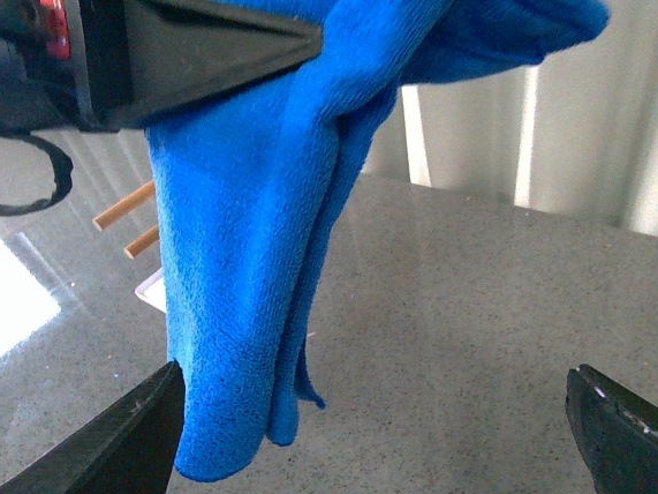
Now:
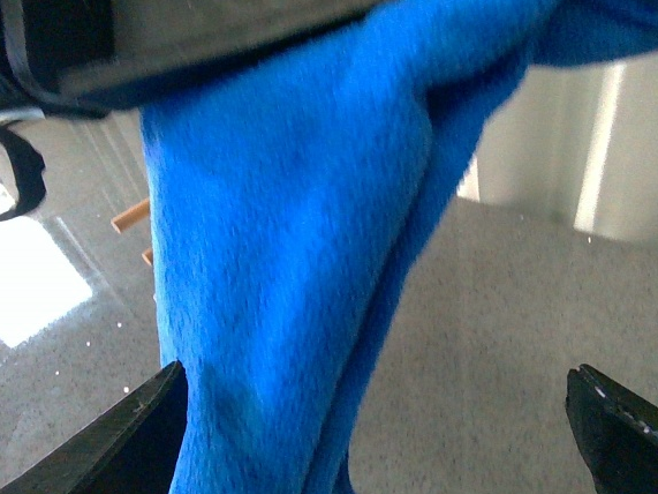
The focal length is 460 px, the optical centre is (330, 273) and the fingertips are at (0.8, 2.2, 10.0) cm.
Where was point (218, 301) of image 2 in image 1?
[214, 251]
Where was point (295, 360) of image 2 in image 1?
[266, 280]
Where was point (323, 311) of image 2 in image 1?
[280, 250]
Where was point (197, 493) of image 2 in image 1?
[208, 376]
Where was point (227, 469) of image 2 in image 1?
[228, 353]
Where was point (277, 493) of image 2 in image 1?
[260, 365]
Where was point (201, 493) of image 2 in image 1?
[211, 375]
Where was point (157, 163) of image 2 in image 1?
[164, 163]
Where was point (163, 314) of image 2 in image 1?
[172, 266]
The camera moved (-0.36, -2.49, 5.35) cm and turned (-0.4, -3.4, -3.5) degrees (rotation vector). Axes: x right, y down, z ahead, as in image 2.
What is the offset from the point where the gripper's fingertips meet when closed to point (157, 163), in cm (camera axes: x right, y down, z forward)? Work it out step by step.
Match in image 1: (164, 163)
Lens distortion: small
With the camera's turn undone = (164, 163) rotated by (0.4, 3.4, 3.5) degrees = (201, 153)
Parallax in x = 201 - 157 = 44 px
Pixels from centre = 201 - 330 = -129 px
Depth = (focal length * move right - pixels from centre * move ahead) / parallax = (460 * (-0.36) - (-129) * 5.35) / 44 = (-165.6 - (-690.15)) / 44 = 524.55 / 44 = 11.9 cm
Right of the camera = (x - centre x) * depth / focal length = (157 - 330) * 11.9 / 460 = -4.5 cm
Down from the camera = (y - centre y) * depth / focal length = (163 - 273) * 11.9 / 460 = -2.8 cm
Offset = (right, down, depth) - fingertips = (-4.5, -2.8, 11.9) - (0.8, 2.2, 10.0) = (-5.3, -5.0, 1.9) cm
If I closed now, would that point be between the fingertips? no
